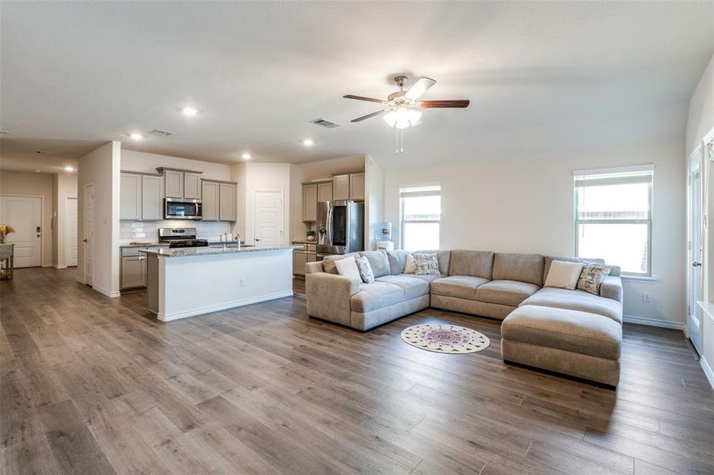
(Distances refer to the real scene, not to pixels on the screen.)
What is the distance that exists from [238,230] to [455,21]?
6.59 m

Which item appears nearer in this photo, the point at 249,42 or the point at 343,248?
the point at 249,42

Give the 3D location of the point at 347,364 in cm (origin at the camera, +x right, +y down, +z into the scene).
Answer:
(-8, 117, 313)

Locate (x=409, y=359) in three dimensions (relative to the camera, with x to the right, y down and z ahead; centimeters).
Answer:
(50, 117, 324)

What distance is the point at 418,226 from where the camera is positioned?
6.55 meters

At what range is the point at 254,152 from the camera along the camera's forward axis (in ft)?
21.6

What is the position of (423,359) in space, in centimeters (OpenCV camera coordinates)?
(64, 117, 326)

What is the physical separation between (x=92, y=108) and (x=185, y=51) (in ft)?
7.25

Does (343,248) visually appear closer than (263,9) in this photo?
No

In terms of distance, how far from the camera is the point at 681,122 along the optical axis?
4008 mm

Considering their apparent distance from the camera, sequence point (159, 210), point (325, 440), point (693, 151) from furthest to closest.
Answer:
point (159, 210)
point (693, 151)
point (325, 440)

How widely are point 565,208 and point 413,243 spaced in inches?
103

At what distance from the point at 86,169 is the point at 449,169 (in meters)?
7.18

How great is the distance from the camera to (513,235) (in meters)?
5.47

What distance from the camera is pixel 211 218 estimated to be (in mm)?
7457

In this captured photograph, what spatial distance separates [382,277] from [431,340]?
1668 millimetres

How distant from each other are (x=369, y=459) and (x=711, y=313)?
120 inches

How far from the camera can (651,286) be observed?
4.39 metres

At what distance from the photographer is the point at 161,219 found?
269 inches

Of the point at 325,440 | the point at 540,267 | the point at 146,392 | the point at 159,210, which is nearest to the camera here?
the point at 325,440

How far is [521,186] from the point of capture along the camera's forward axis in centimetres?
539

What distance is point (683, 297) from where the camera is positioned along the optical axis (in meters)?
4.19
